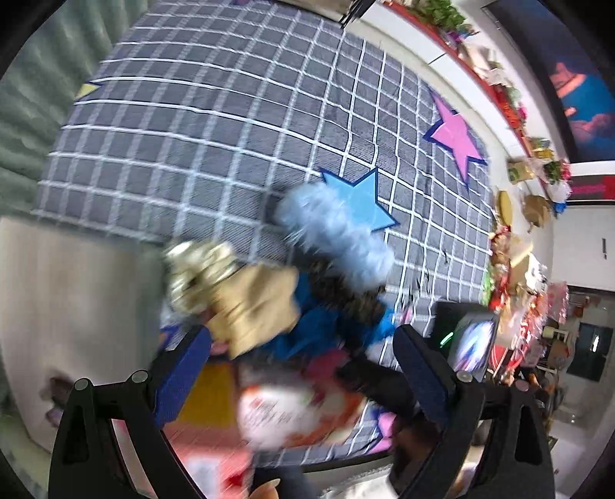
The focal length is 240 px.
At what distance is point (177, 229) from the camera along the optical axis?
0.23 m

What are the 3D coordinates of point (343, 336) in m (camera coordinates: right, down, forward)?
(0.048, 0.086, 0.258)

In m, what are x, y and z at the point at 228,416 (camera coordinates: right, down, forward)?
(-0.059, 0.125, 0.154)

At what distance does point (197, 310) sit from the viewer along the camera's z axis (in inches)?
8.51

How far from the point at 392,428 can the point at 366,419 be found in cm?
21.2

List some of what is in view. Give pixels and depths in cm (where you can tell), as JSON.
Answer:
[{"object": "red box", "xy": [292, 415], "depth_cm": 21.6}, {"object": "white box", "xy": [77, 307]}]

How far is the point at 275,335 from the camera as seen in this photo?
0.682 ft

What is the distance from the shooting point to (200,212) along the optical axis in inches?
9.18

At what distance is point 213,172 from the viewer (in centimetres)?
23.4

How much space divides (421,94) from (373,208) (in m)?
0.28

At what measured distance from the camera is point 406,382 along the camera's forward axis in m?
0.17

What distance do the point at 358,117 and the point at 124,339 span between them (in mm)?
423

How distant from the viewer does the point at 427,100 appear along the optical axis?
0.33 metres

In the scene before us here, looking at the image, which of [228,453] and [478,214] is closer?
[228,453]

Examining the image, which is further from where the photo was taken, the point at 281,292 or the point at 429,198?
the point at 429,198

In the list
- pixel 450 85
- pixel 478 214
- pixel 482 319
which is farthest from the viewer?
pixel 450 85

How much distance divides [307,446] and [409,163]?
1.418ft

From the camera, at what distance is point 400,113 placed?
313 millimetres
